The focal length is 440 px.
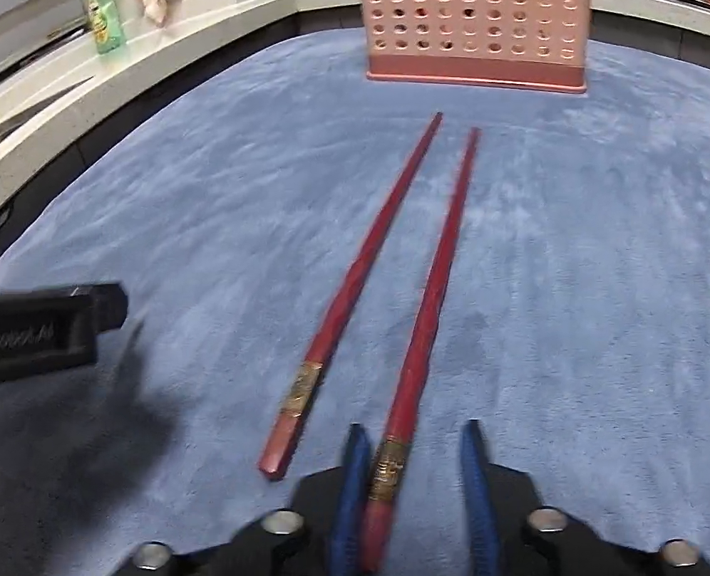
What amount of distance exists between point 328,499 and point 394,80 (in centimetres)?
34.2

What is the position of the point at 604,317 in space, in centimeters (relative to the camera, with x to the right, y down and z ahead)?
(9.1, 0.9, 14.3)

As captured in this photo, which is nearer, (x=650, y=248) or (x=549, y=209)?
(x=650, y=248)

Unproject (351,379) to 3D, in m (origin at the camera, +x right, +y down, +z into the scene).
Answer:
(-0.002, 0.030, 0.143)

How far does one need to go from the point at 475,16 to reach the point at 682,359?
286 mm

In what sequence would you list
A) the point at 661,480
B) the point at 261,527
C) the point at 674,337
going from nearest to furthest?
the point at 261,527
the point at 661,480
the point at 674,337

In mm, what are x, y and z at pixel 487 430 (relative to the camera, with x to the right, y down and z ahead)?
(39, 42, 122)

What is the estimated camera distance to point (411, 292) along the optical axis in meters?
0.166

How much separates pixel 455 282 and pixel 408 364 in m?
0.043

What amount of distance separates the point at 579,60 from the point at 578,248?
0.703ft

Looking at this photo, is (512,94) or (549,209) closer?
(549,209)

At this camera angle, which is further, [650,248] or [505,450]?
[650,248]

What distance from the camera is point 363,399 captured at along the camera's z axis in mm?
137

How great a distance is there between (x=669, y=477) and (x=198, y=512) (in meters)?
0.144

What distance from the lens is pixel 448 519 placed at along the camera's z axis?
105mm

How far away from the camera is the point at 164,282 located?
198 millimetres

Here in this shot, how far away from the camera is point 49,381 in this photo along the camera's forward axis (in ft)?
0.554

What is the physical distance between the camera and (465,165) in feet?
0.733

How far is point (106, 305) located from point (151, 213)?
0.115 m

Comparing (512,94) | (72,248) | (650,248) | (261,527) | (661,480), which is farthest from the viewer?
(512,94)

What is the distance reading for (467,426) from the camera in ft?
0.377

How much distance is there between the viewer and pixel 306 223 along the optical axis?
0.683ft

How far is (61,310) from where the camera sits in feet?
0.311
